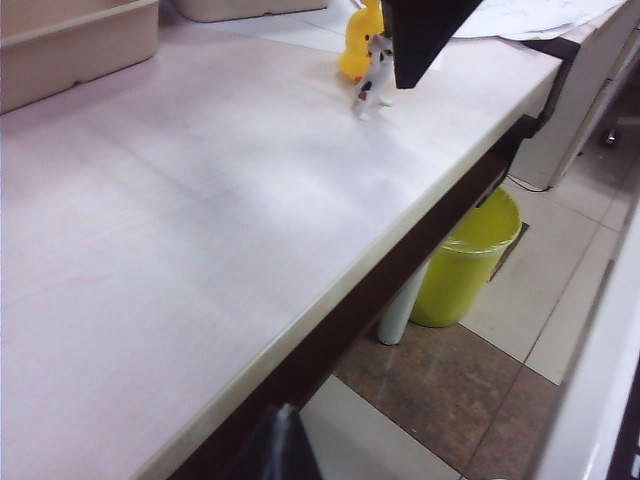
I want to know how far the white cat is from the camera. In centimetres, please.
31.4 cm.
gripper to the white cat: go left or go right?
Right.
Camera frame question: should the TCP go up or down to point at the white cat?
Up.
